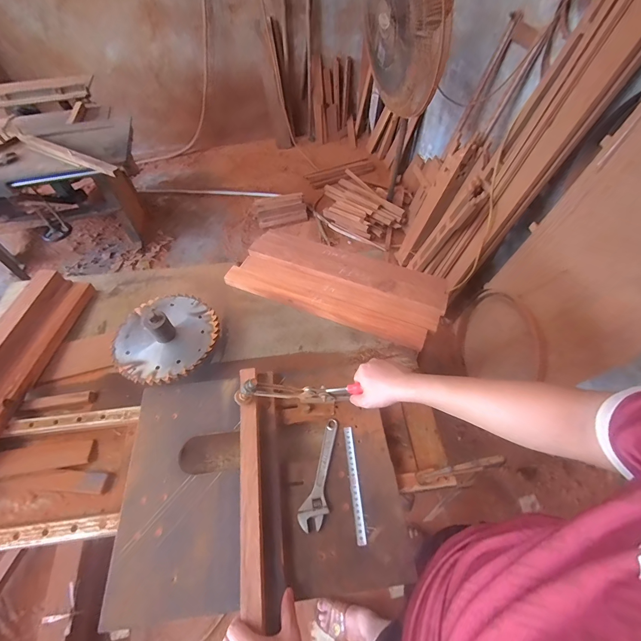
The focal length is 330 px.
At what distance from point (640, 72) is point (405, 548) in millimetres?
1433

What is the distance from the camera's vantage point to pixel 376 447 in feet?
2.138

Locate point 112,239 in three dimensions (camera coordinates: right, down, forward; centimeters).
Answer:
(-149.6, -58.5, 235.3)

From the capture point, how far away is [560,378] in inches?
45.99

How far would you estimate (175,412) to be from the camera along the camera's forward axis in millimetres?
695

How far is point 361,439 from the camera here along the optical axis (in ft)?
2.168

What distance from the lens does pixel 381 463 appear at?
0.636 m

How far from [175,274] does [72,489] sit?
1.943 feet

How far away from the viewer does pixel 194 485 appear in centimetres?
60.9

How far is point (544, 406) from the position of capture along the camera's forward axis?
0.413 metres

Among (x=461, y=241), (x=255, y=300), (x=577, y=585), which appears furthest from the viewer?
(x=461, y=241)

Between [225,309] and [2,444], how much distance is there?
1.782 feet

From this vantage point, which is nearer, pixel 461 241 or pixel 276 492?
pixel 276 492

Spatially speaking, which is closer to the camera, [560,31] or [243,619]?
[243,619]

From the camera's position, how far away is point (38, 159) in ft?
4.644

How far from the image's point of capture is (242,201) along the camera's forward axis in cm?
258.7

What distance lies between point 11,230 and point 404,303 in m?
2.481

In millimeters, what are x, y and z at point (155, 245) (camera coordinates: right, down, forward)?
(-1158, -529, 2294)

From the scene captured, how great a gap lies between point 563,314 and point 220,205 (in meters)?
2.312

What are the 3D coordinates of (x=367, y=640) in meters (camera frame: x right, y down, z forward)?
(0.144, 0.968, 0.990)

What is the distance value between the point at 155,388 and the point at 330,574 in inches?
19.63

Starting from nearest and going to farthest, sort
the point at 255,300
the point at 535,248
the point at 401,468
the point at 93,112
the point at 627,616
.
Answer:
the point at 627,616 < the point at 401,468 < the point at 255,300 < the point at 535,248 < the point at 93,112

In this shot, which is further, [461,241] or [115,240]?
[115,240]
